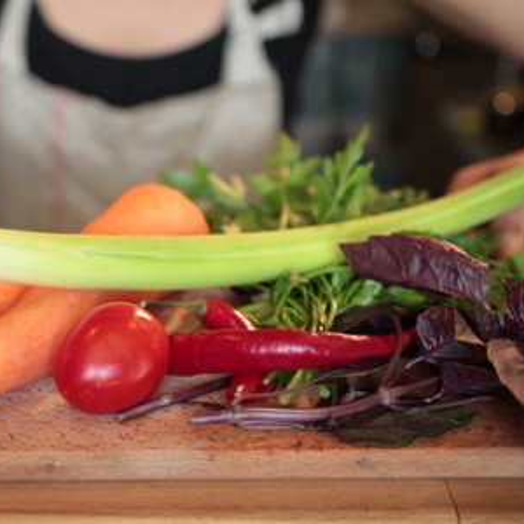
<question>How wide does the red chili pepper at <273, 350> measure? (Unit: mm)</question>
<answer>~19 millimetres</answer>
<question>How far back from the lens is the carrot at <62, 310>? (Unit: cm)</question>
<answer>~71.0 centimetres</answer>
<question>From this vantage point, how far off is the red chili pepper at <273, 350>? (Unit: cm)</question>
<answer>~66.8 centimetres</answer>
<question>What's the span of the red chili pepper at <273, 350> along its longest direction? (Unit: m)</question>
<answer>~0.111 metres</answer>
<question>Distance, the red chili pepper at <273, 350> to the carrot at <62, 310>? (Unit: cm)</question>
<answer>~10.9 centimetres</answer>
